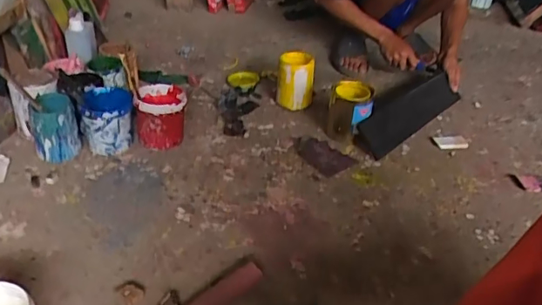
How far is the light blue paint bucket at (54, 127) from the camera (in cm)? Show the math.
Endpoints: (47, 93), (62, 162)
Actual size ≈ 16.5 cm
Size in pixels = √((62 - 47)² + (162 - 93)²) = 71 px
Focal length ≈ 520 px
Distance = focal length × actual size / size in pixels = 520 × 16.5 / 71 = 120.8 cm
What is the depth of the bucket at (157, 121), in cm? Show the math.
Endpoints: (160, 83), (160, 150)
Actual size ≈ 16.4 cm
Size in pixels = 150 - 83 = 67 px
Distance = focal length × actual size / size in pixels = 520 × 16.4 / 67 = 127.3 cm
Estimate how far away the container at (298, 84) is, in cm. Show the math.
Endpoints: (298, 50), (293, 110)
Actual size ≈ 16.4 cm
Size in pixels = √((298 - 293)² + (110 - 50)²) = 60 px
Distance = focal length × actual size / size in pixels = 520 × 16.4 / 60 = 142.1 cm
